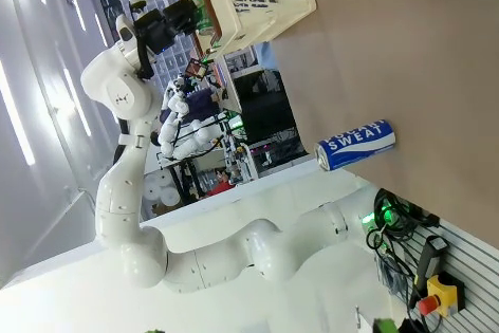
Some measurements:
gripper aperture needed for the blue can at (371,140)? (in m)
0.049 m
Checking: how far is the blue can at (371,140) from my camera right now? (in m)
0.596 m
